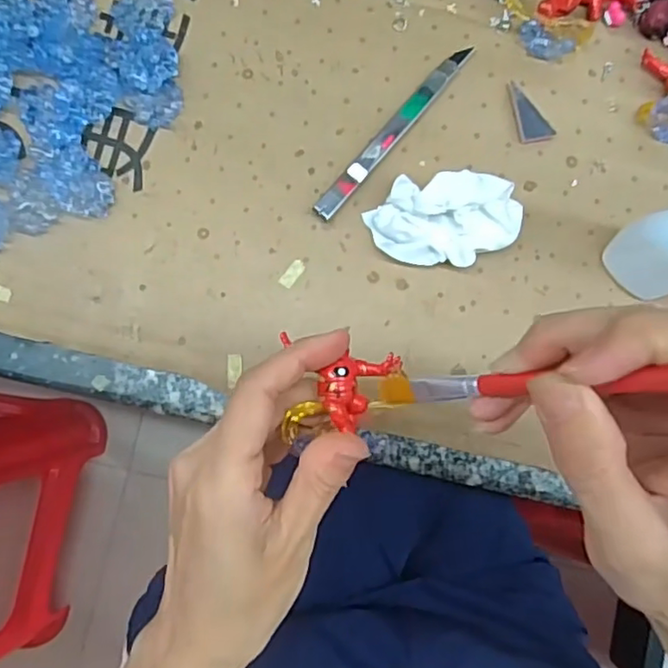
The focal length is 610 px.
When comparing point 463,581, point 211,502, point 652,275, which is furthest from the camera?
point 463,581

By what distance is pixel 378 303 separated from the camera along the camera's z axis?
0.351 meters

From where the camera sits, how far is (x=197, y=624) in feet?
0.746

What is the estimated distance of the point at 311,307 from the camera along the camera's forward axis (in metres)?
0.349

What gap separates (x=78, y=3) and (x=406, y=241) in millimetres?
233

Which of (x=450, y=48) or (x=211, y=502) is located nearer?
(x=211, y=502)

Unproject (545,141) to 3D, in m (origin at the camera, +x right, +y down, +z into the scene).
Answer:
(0.128, -0.116, 0.371)

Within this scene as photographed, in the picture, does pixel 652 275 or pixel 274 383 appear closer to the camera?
pixel 274 383

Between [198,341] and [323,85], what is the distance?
0.554ft

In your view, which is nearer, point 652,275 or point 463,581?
point 652,275

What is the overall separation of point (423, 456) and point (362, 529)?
11.9 centimetres

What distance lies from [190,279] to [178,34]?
146 millimetres

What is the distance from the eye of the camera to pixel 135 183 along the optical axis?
1.153 feet

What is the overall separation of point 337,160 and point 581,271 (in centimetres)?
15.9

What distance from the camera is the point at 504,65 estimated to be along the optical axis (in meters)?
0.374

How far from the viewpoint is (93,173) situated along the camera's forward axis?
341mm

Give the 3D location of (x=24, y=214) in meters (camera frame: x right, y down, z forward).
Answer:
(-0.170, -0.066, 0.339)

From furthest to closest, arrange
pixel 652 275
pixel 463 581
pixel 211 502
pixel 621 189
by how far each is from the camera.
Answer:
pixel 463 581, pixel 621 189, pixel 652 275, pixel 211 502

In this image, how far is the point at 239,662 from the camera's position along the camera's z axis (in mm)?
236

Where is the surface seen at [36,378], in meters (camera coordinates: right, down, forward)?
(-0.167, 0.025, 0.343)

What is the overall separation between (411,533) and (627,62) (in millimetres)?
347

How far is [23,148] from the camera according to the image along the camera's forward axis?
345 mm

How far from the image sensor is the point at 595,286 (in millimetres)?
359
